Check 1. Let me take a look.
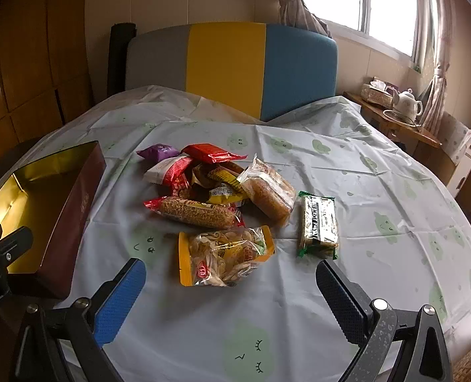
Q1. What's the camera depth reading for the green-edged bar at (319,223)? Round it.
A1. 24 cm

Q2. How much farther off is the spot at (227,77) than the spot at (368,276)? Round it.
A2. 68 cm

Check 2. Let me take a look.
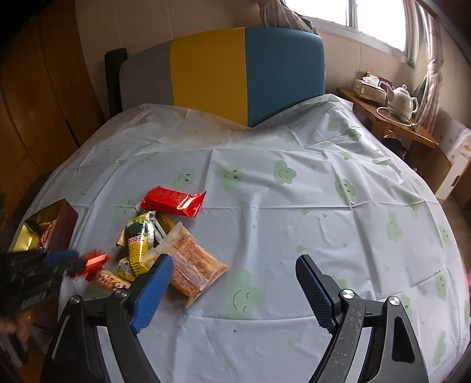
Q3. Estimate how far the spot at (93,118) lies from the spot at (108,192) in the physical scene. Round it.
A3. 130 cm

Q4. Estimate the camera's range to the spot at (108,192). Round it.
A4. 33 cm

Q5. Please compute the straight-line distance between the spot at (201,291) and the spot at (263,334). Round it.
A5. 9 cm

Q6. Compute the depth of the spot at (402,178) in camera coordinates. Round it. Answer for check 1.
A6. 37 cm

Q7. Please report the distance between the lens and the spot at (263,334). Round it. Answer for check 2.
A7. 16 cm

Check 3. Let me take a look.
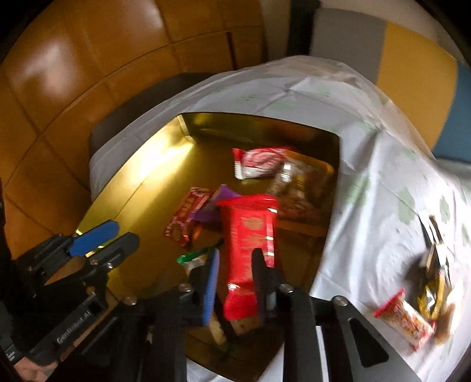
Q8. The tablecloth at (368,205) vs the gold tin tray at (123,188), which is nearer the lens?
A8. the tablecloth

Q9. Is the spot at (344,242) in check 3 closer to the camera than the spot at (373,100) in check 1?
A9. yes

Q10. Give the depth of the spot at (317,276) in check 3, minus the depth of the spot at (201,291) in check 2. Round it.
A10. -8 cm

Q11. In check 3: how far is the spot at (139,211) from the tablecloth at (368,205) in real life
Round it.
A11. 32 cm

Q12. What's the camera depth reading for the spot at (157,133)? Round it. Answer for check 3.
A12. 27 cm

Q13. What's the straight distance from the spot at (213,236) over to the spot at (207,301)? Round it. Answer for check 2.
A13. 9 cm

